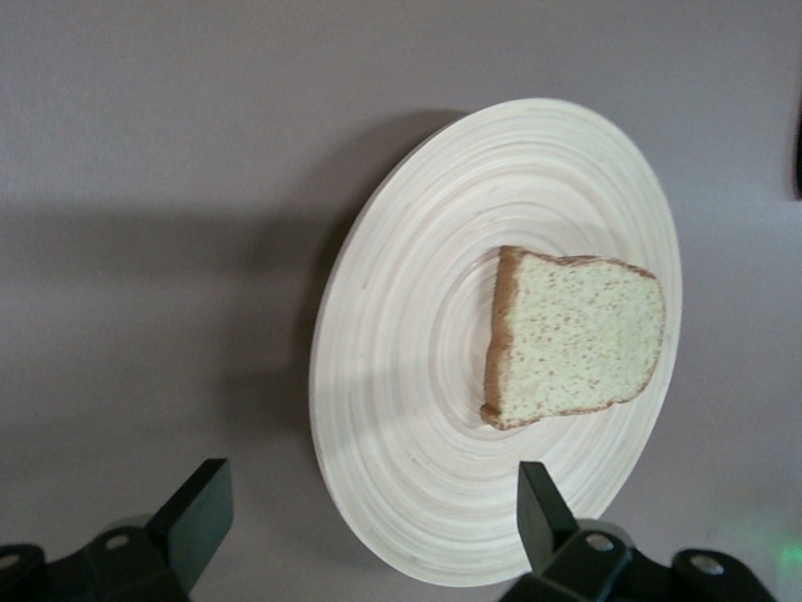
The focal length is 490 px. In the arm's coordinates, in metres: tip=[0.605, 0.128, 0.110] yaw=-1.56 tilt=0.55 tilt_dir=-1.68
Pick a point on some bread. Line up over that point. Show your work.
Bread: pixel (578, 320)
Spot straight below the gripper: (273, 396)
Gap right in the picture ≈ 0.201 m
Gap up in the picture ≈ 0.024 m
Picture right, in the arm's axes = (cos(yaw), sin(yaw)) = (cos(-1.56), sin(-1.56)) = (0.011, -1.000)
Picture up, in the arm's axes = (-sin(yaw), cos(yaw)) = (1.000, 0.011)
Move = gap right · picture right + gap up · picture up = 0.201 · (0.011, -1.000) + 0.024 · (1.000, 0.011) = (0.026, -0.201) m
Target = tip + move = (0.605, 0.128) + (0.026, -0.201) = (0.631, -0.073) m
Distance to move = √(0.026² + (-0.201)²) = 0.203 m
Already lined up (within 0.02 m)? 0.203 ≥ 0.02, so no
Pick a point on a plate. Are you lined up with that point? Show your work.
Plate: pixel (539, 174)
Spot straight below the gripper: (273, 396)
Gap right in the picture ≈ 0.165 m
Gap up in the picture ≈ 0.120 m
Picture right, in the arm's axes = (cos(yaw), sin(yaw)) = (cos(-1.56), sin(-1.56)) = (0.011, -1.000)
Picture up, in the arm's axes = (-sin(yaw), cos(yaw)) = (1.000, 0.011)
Move = gap right · picture right + gap up · picture up = 0.165 · (0.011, -1.000) + 0.120 · (1.000, 0.011) = (0.122, -0.164) m
Target = tip + move = (0.605, 0.128) + (0.122, -0.164) = (0.727, -0.036) m
Distance to move = √(0.122² + (-0.164)²) = 0.204 m
Lined up (within 0.02 m)? 0.204 ≥ 0.02, so no
